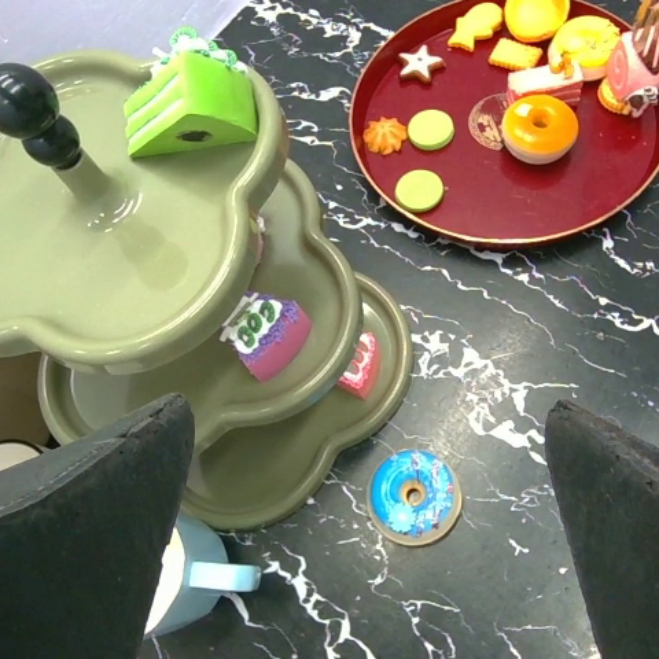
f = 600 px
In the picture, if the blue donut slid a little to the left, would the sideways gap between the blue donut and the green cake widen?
no
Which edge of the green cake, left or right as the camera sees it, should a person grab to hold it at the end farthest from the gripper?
left
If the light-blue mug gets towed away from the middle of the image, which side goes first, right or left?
left
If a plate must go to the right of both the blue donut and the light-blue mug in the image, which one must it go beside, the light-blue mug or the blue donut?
the blue donut
